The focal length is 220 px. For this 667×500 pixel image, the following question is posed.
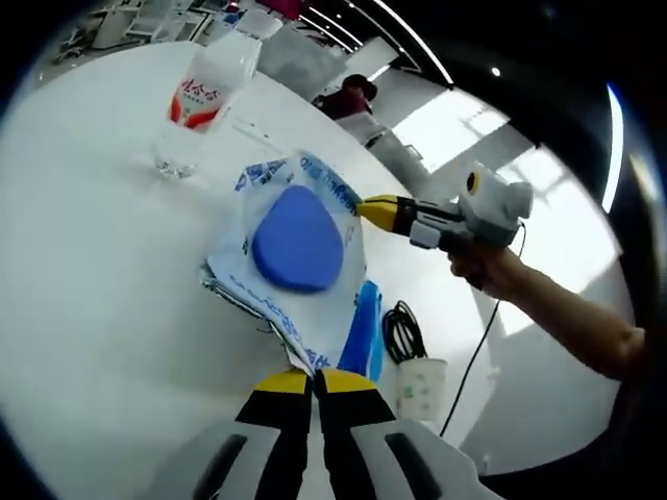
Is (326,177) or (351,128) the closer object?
(326,177)

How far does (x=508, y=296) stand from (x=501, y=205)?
0.392 feet

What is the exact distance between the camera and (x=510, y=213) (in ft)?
0.508

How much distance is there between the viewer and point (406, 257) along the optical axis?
497 mm

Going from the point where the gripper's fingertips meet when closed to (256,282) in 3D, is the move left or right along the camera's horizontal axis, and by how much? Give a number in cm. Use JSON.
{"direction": "left", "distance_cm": 3.7}

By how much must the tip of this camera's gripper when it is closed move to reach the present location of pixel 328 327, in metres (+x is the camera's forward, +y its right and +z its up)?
(0.019, 0.006, 0.008)

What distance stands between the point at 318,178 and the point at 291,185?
0.145 ft

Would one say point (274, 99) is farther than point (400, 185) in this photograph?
No

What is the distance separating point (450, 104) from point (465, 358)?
4645mm

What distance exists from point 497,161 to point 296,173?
3.272 meters

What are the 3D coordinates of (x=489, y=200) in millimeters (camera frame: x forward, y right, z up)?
(163, 159, 60)

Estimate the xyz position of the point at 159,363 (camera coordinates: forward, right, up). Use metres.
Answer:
(0.109, -0.112, -0.068)

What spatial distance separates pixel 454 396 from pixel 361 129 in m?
1.704

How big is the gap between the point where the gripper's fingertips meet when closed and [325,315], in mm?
27

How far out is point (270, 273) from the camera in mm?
133

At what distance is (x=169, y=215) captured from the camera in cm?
16.2

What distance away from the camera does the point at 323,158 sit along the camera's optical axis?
1.485 ft

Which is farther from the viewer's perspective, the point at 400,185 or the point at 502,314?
the point at 502,314

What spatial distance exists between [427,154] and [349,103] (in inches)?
97.83

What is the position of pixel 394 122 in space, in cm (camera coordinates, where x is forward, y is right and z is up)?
(396.7, 154.4, 308.9)

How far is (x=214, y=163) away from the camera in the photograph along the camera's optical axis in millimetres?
228

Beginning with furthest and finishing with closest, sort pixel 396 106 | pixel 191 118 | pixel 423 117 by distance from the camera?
pixel 396 106
pixel 423 117
pixel 191 118

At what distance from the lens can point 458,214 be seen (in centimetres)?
21.9

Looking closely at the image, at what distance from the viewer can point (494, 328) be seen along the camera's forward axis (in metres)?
1.603

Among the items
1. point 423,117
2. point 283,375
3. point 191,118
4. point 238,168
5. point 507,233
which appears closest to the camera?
point 283,375

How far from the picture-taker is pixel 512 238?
0.170 metres

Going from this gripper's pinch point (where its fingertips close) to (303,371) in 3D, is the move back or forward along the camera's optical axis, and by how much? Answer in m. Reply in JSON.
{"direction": "back", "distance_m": 0.023}
